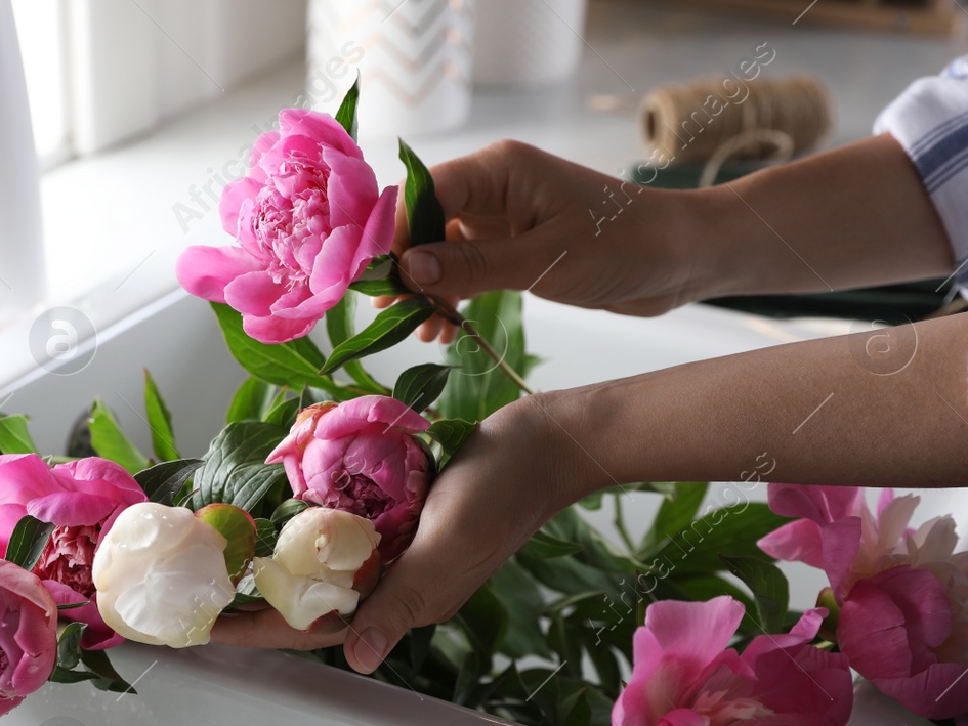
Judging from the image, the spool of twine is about 0.11 metres long.
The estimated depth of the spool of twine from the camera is 1.23 metres.
